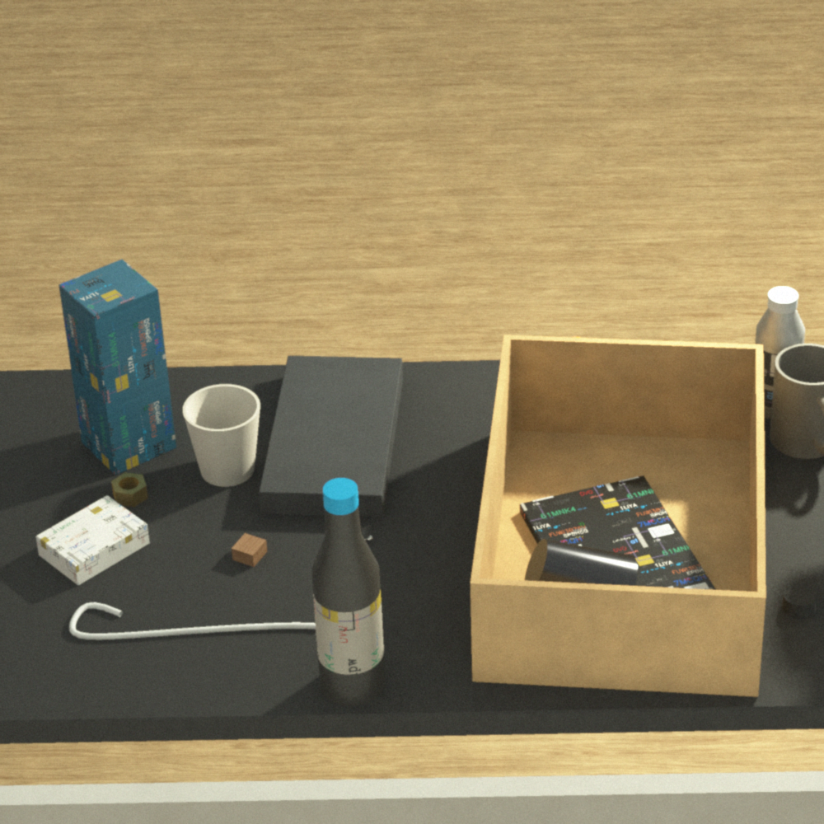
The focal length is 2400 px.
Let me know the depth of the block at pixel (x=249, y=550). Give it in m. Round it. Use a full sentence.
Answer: The block at pixel (x=249, y=550) is at a depth of 2.3 metres.
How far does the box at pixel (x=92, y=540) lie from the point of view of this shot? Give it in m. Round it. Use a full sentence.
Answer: The distance from the camera to the box at pixel (x=92, y=540) is 2.3 metres.
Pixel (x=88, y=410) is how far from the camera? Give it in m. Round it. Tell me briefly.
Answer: The distance from the camera to pixel (x=88, y=410) is 2.5 metres.
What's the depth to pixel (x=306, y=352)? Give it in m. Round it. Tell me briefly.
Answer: By my estimate, pixel (x=306, y=352) is 3.8 metres from the camera.
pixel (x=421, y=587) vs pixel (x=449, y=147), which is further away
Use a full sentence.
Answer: Looking at pixel (x=421, y=587) and pixel (x=449, y=147), the one further back is pixel (x=449, y=147).
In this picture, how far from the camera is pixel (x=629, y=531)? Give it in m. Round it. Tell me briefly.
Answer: Looking through the camera, pixel (x=629, y=531) is about 2.3 metres away.
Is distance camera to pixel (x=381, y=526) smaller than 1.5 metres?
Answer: No
